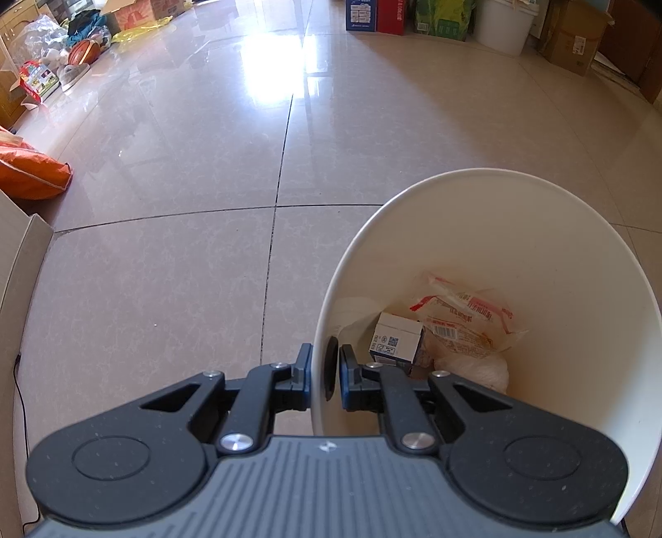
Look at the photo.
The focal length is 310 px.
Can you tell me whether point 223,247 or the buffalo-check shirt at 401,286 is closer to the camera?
Buffalo-check shirt not visible
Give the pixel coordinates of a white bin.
538,231
